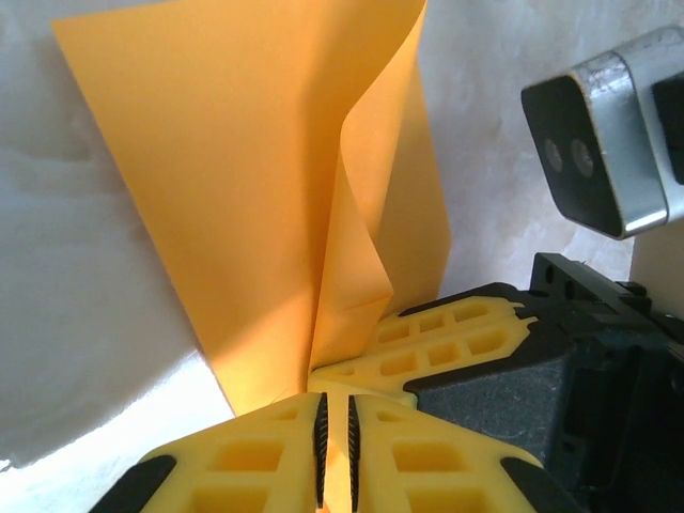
How far must the end effector move forward until its tips are level with the orange-yellow paper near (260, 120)? Round it. Tell me briefly. -> 4cm in the pointing direction.
For a straight-on approach to the orange-yellow paper, what lateral and vertical repositioning does the gripper need first? Round it. Answer in a sentence. -> Move the gripper 2cm to the left and 6cm up.
